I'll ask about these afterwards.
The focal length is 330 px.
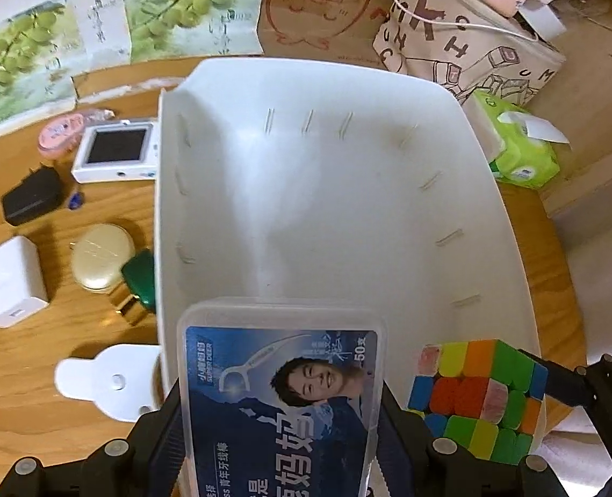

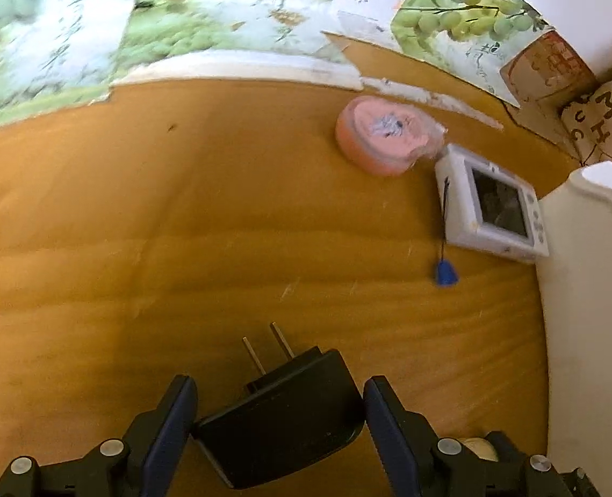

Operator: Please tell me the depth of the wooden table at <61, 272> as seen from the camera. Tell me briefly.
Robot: The wooden table at <61, 272> sits 10.9 centimetres from the camera.
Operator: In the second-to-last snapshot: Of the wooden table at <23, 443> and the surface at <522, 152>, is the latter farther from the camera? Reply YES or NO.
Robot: YES.
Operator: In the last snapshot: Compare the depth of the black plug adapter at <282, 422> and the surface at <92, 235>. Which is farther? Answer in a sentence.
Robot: Of the black plug adapter at <282, 422> and the surface at <92, 235>, the more remote from the camera is the surface at <92, 235>.
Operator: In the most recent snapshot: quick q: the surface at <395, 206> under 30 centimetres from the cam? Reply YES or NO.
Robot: YES.
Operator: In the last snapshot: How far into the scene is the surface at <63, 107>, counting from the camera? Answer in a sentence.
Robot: The surface at <63, 107> lies at roughly 13.1 centimetres from the camera.
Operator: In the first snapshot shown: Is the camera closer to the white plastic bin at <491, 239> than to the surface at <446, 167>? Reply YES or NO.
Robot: YES.
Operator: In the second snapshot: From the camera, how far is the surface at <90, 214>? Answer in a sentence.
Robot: The camera sees the surface at <90, 214> at a depth of 12.1 centimetres.
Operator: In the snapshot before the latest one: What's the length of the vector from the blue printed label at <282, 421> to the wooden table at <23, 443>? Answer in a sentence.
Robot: A string stretched from the blue printed label at <282, 421> to the wooden table at <23, 443> would measure 24.4 centimetres.
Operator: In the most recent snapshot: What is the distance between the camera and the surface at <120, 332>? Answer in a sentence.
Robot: In camera coordinates, the surface at <120, 332> has a depth of 11.0 centimetres.
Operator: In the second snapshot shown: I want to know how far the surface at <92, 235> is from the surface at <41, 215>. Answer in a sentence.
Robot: Between the surface at <92, 235> and the surface at <41, 215>, the distance is 3.1 centimetres.
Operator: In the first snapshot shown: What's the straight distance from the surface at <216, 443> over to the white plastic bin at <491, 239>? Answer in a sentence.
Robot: The real-world distance between the surface at <216, 443> and the white plastic bin at <491, 239> is approximately 24.2 centimetres.
